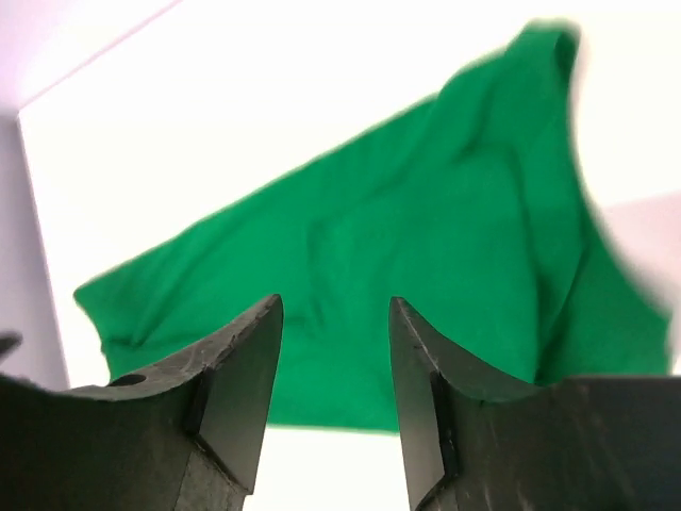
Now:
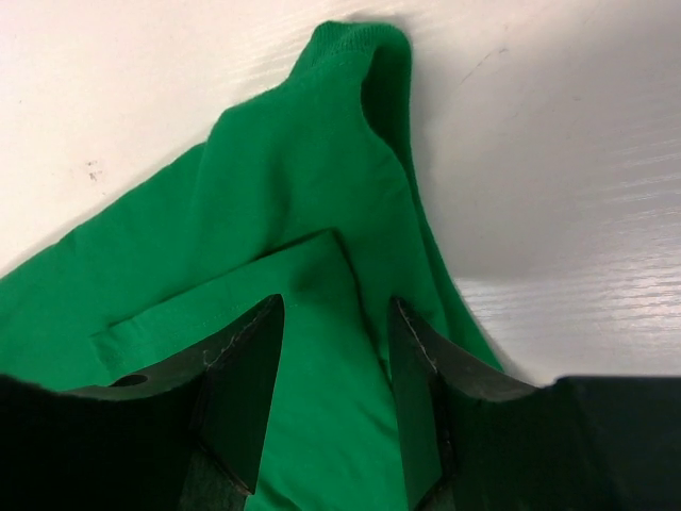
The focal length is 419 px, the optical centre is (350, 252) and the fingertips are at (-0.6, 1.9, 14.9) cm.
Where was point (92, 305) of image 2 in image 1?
[314, 209]
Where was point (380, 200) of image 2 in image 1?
[543, 129]
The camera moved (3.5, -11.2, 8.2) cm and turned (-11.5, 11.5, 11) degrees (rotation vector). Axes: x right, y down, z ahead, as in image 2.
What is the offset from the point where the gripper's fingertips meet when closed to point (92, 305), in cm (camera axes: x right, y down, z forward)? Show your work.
In image 1: (314, 209)
Lens distortion: small
Corrected for the turn = (314, 209) rotated by (11.5, -11.5, -11) degrees = (207, 135)
Parallax in y = 135 - 305 = -170 px
Pixels from centre = 135 - 252 = -117 px
Depth = (focal length · move down - pixels from centre · move ahead) / parallax = (419 · (-11.2) - (-117) · 8.2) / (-170) = (-4692.8 - (-959.4)) / (-170) = -3733.4 / (-170) = 22.0 cm
Right of the camera ≈ -13.8 cm
Down from the camera ≈ 2.8 cm
From the fingertips = (right, down, depth) - fingertips = (-13.8, 2.8, 22.0) - (-0.6, 1.9, 14.9) = (-13.2, 0.9, 7.1) cm
Would the fingertips close on that exact spot? no
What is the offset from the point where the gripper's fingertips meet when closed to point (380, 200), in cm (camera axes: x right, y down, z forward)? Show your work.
In image 1: (543, 129)
Lens distortion: small
Corrected for the turn = (543, 129) rotated by (11.5, -11.5, -11) degrees = (426, 14)
Parallax in y = 14 - 200 = -186 px
Pixels from centre = 14 - 252 = -238 px
Depth = (focal length · move down - pixels from centre · move ahead) / parallax = (419 · (-11.2) - (-238) · 8.2) / (-186) = (-4692.8 - (-1951.6)) / (-186) = -2741.2 / (-186) = 14.7 cm
Right of the camera = (x - centre x) · depth / focal length = (380 - 350) · 14.7 / 419 = 1.1 cm
Down from the camera = (y - centre y) · depth / focal length = (200 - 252) · 14.7 / 419 = -1.8 cm
From the fingertips = (right, down, depth) - fingertips = (1.1, -1.8, 14.7) - (-0.6, 1.9, 14.9) = (1.7, -3.7, -0.2) cm
Would the fingertips close on that exact spot? no
